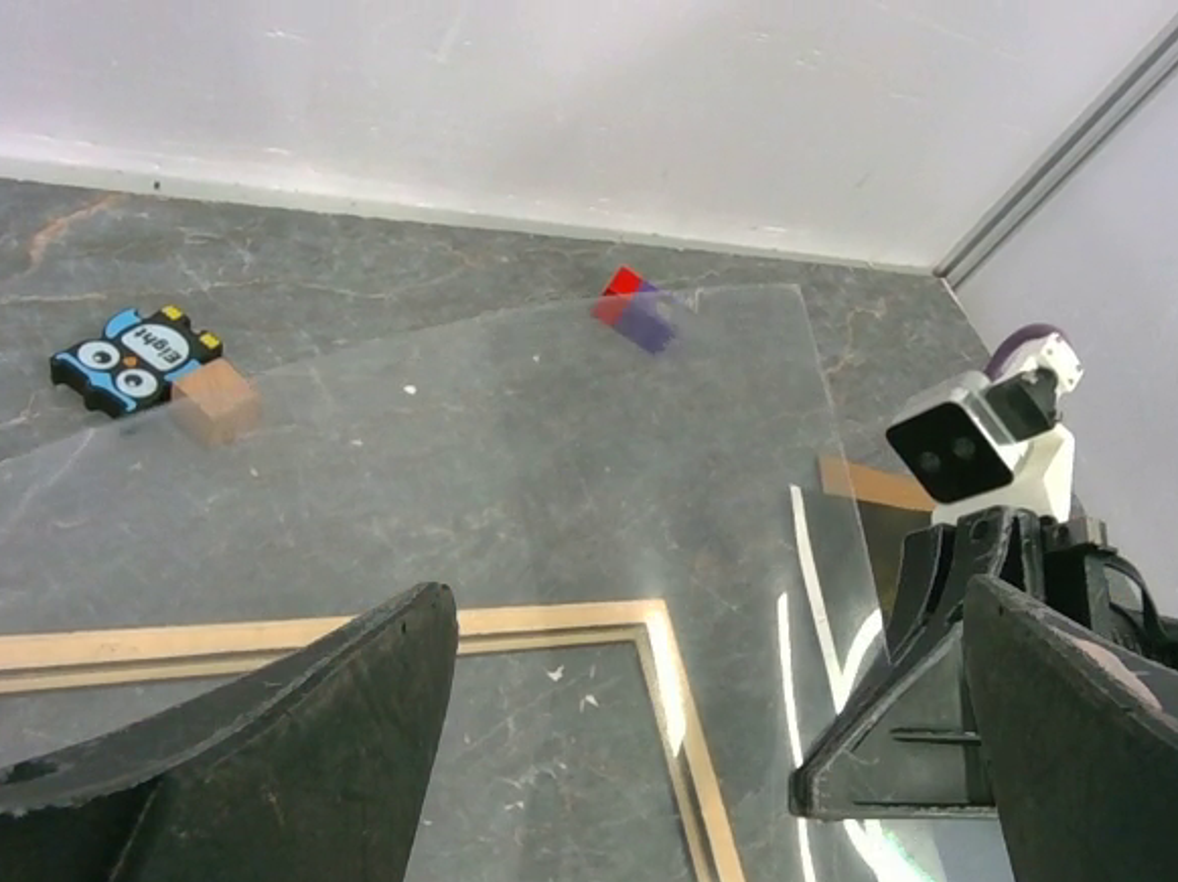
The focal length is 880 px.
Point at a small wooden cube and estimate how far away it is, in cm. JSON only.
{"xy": [217, 400], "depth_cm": 45.5}
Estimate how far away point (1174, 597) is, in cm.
84.4
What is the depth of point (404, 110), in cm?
58.6
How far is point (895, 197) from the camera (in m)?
0.873
